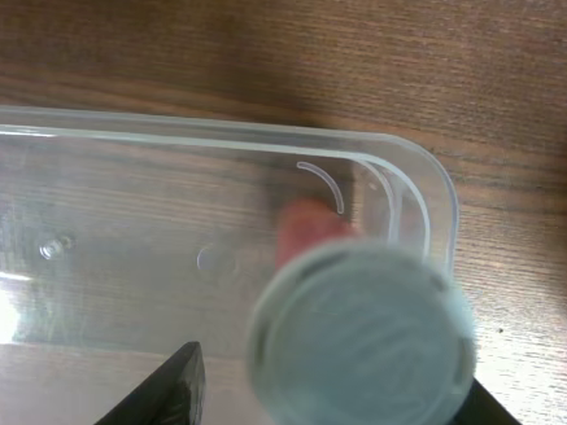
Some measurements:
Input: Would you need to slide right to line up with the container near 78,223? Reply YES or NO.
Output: NO
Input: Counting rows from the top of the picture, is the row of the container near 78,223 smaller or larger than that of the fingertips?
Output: Smaller
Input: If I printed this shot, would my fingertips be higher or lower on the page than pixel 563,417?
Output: Higher
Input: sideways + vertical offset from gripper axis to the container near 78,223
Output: 10.6 cm left; 2.0 cm down
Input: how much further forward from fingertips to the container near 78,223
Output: Approx. 11.3 cm
